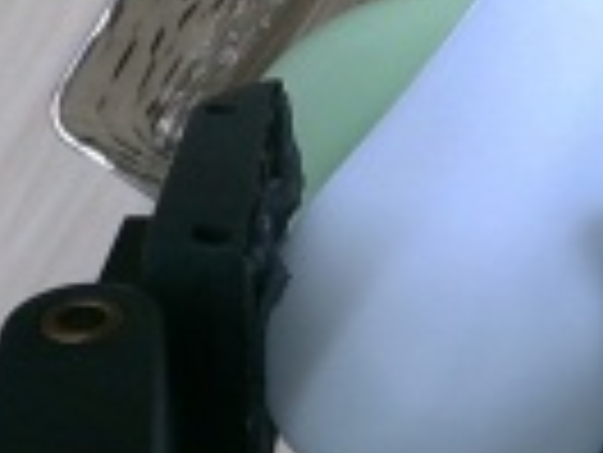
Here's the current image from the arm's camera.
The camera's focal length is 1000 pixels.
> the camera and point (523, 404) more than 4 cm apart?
yes
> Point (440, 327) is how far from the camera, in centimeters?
around 8.8 cm
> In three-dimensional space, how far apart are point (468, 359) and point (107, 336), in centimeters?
around 3.2 cm
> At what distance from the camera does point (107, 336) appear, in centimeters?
around 7.2 cm
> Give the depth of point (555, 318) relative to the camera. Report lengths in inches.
around 3.4 in
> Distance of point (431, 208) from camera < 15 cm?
yes
